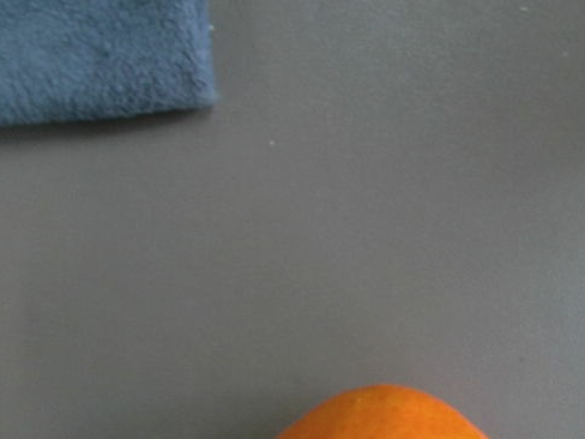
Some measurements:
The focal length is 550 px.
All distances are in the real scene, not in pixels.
range the spot at <241, 330> to the spot at <225, 108>: 7cm.
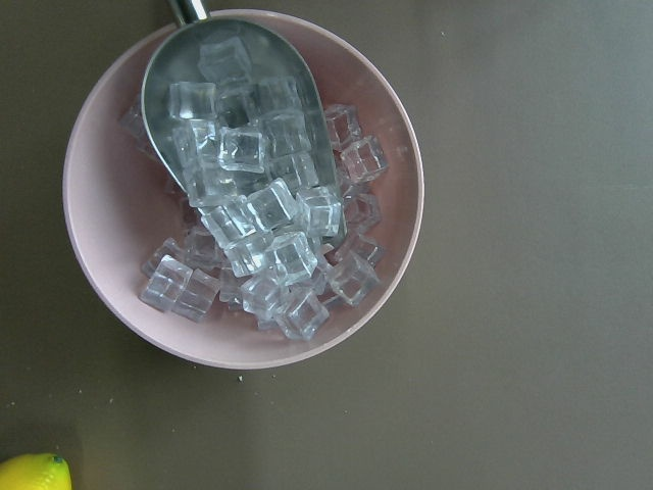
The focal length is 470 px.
range the spot at <531, 368> to the spot at <47, 88>: 42cm.
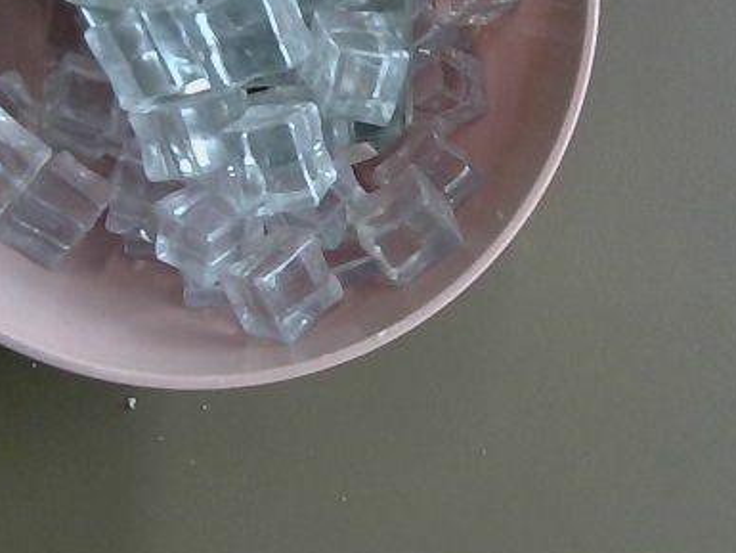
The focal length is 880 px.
range the spot at <731, 190> to the spot at <608, 377>: 8cm.
